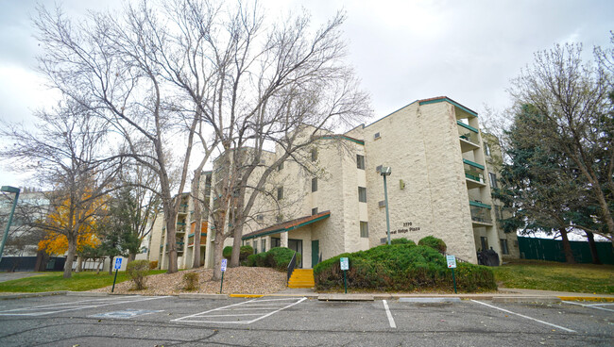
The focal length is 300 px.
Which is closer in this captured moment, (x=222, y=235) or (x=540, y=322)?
(x=540, y=322)

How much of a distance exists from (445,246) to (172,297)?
47.4 ft

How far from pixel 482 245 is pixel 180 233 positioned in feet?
119

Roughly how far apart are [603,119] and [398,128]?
1135 centimetres

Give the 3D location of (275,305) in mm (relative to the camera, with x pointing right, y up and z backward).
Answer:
(-1027, -4277, -9727)

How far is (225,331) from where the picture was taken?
5.69 m

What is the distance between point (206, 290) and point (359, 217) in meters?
13.2

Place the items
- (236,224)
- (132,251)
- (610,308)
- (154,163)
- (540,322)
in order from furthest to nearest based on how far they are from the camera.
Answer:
(132,251), (154,163), (236,224), (610,308), (540,322)

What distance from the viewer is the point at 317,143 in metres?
18.5

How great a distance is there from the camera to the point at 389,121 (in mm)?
23938

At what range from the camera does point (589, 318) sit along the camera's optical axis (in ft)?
22.7

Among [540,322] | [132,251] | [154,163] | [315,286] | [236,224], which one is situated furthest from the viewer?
[132,251]

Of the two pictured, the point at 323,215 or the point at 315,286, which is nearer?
the point at 315,286

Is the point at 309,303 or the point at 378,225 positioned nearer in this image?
the point at 309,303

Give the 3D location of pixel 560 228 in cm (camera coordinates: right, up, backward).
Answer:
(1719, -375, -2031)

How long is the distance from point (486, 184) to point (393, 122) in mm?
8462

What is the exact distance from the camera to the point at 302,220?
2314cm

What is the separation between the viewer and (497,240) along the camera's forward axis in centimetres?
2047

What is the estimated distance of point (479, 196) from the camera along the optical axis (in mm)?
23078

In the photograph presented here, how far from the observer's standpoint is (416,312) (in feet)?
24.7

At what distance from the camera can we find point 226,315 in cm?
772

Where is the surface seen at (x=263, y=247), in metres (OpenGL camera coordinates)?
(-3.71, -6.27, -25.34)

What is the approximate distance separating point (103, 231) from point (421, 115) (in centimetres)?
2829
